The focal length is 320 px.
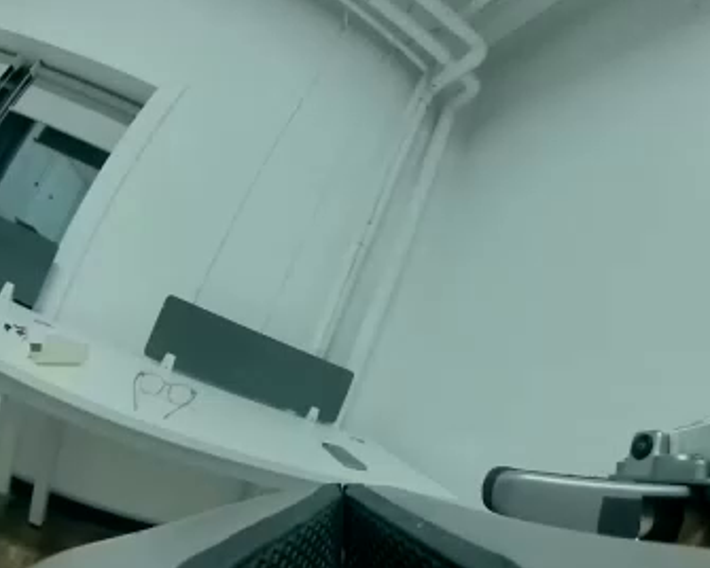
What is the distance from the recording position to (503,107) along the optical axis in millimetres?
1932

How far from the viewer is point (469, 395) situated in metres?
1.14

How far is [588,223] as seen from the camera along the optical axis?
42.83 inches

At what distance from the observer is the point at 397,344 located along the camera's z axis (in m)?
1.57

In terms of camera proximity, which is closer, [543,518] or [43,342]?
[543,518]

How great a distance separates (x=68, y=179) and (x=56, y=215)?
0.601 ft

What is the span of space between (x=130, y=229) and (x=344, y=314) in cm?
99.7

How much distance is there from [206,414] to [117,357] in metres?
0.43

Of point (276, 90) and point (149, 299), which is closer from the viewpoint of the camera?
point (149, 299)

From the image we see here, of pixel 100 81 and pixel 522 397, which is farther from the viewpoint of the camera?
pixel 100 81

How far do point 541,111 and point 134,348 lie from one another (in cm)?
233.7

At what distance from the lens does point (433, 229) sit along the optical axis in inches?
71.39

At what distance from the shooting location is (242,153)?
4.519 ft

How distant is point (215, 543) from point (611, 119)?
6.056 feet

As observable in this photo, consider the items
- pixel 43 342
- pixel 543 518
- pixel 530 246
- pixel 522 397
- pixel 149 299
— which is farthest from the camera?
pixel 530 246

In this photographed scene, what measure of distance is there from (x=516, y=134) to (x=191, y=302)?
189.5cm

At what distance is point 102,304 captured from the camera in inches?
41.14

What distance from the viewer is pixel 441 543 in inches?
2.43

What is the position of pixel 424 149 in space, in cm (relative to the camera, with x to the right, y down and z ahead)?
(42.2, -82.2, 189.6)

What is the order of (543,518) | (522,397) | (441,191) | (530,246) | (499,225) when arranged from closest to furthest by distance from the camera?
(543,518) → (522,397) → (530,246) → (499,225) → (441,191)

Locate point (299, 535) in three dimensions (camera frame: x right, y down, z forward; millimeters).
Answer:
(-16, 72, 75)

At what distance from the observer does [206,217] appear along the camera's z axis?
127.7cm

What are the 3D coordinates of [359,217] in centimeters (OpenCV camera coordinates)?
(2.2, -33.9, 162.2)
